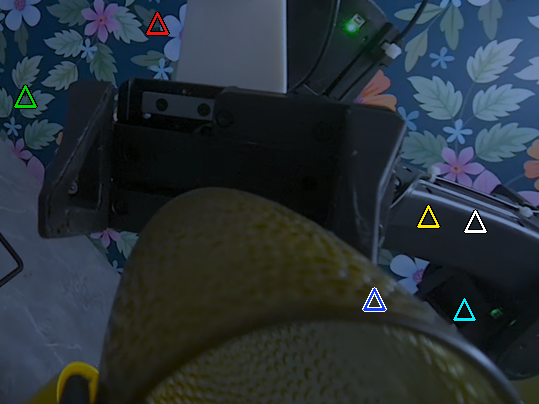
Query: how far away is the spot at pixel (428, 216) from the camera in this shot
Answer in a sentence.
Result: The range from the camera to the spot at pixel (428, 216) is 38.3 centimeters.
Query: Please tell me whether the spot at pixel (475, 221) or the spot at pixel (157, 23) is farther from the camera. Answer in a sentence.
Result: For the spot at pixel (475, 221) versus the spot at pixel (157, 23), the deeper object is the spot at pixel (157, 23).
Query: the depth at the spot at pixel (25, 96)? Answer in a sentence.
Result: The camera is separated from the spot at pixel (25, 96) by 76.1 centimeters.
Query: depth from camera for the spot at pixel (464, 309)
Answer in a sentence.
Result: Relative to the camera, the spot at pixel (464, 309) sits at a depth of 49.2 centimeters.
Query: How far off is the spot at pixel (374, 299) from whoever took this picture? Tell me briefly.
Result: The depth of the spot at pixel (374, 299) is 8.5 centimeters.
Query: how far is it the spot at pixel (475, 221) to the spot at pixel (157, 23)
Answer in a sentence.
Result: The segment joining the spot at pixel (475, 221) and the spot at pixel (157, 23) has a length of 54.0 centimeters.
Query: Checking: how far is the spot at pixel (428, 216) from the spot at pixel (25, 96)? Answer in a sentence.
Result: The 3D distance between the spot at pixel (428, 216) and the spot at pixel (25, 96) comes to 67.7 centimeters.
